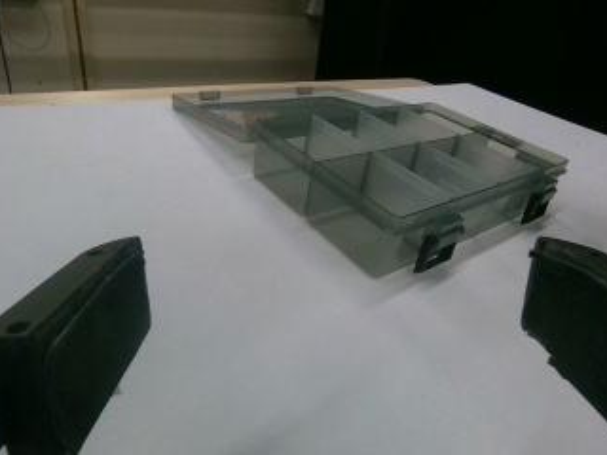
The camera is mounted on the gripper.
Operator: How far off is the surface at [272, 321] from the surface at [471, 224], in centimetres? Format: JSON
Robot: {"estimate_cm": 14.5}
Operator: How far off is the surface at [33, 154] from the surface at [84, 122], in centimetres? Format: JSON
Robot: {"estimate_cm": 6.2}
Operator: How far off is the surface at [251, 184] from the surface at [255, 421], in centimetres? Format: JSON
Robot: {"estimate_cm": 17.1}
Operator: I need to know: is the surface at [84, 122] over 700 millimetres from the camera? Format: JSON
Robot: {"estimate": false}
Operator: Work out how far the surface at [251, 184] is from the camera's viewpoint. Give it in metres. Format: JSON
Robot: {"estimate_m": 0.285}
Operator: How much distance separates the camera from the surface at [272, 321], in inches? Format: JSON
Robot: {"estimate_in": 7.3}
